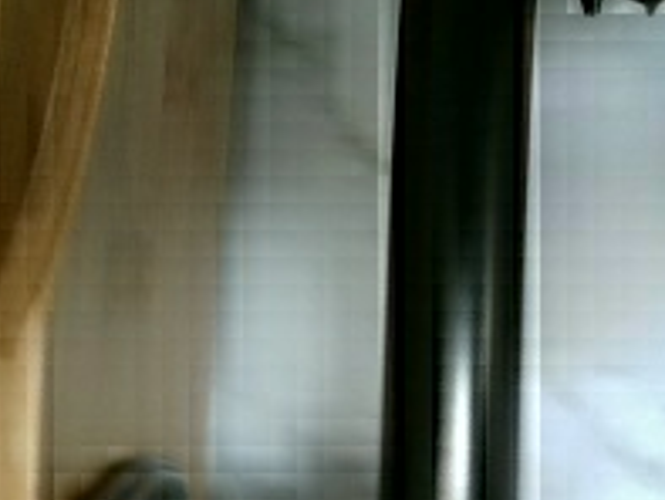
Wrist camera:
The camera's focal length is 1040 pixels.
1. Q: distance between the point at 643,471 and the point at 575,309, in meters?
around 0.036 meters
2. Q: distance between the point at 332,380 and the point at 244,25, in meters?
around 0.081 meters
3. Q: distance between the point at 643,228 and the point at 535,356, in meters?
around 0.035 meters
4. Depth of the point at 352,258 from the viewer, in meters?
around 0.225 meters
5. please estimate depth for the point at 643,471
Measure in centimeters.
around 21.4 centimeters
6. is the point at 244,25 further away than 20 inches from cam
nope
